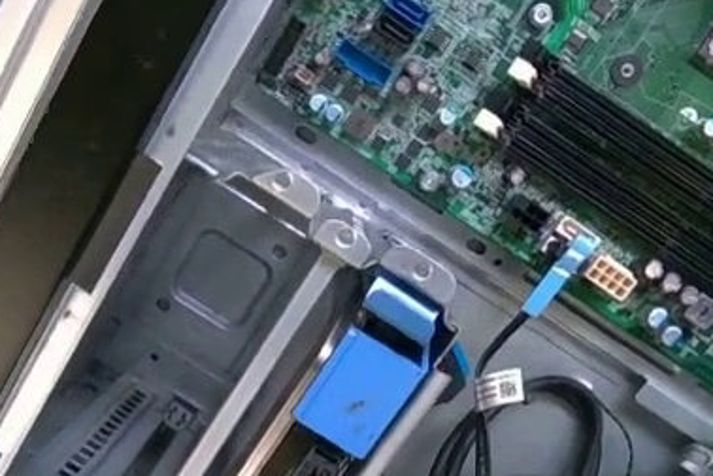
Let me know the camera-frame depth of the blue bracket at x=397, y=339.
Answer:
Maybe 174 mm.
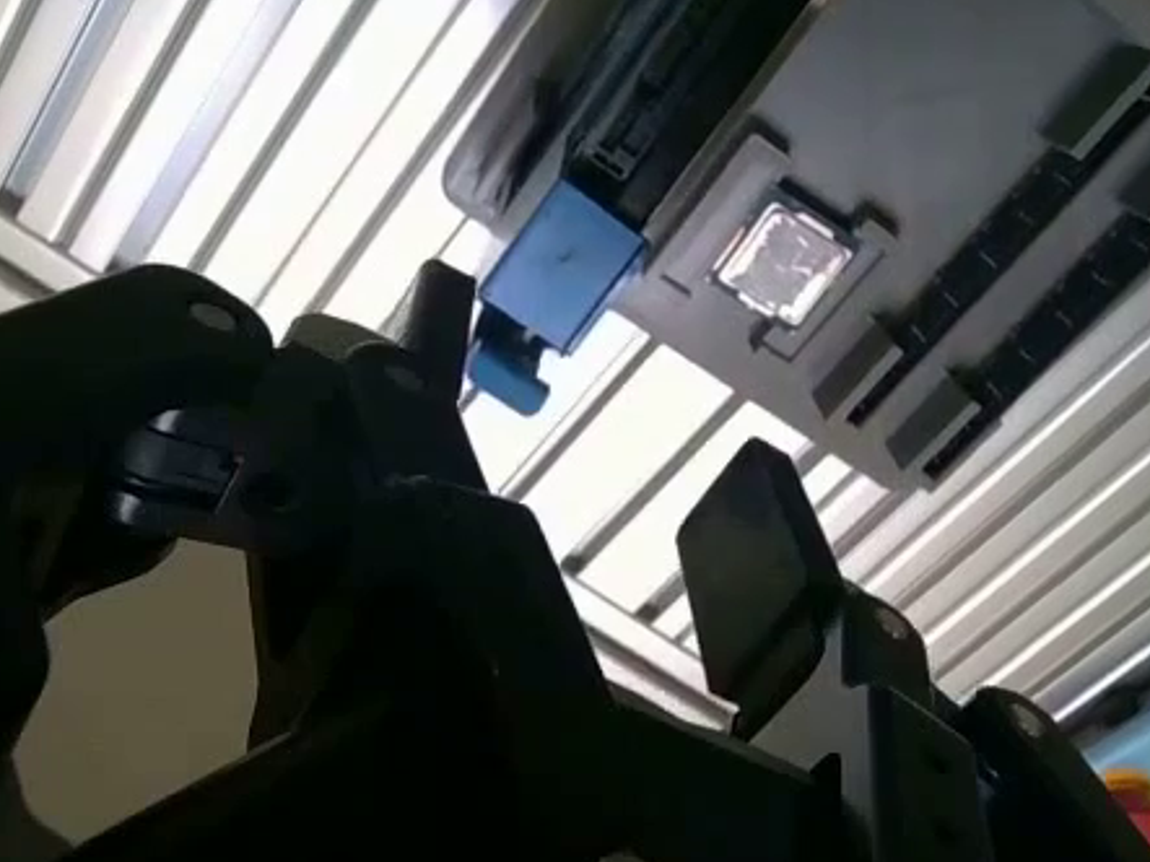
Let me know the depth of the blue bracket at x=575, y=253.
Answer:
Maybe 182 mm.
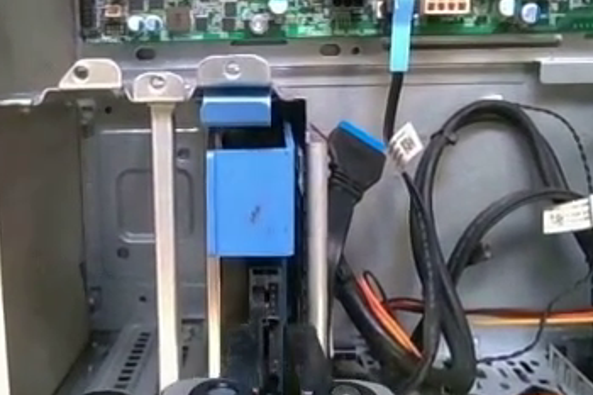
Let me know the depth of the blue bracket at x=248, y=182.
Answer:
Maybe 164 mm.
